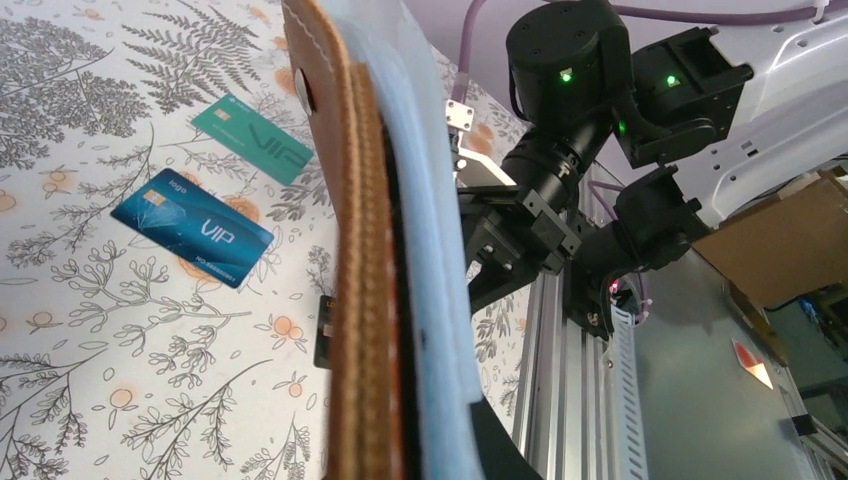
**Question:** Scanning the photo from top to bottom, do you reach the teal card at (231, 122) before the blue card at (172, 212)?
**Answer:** yes

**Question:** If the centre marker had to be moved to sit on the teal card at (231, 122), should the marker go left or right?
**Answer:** left

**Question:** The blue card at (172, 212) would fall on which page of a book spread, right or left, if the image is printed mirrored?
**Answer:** right

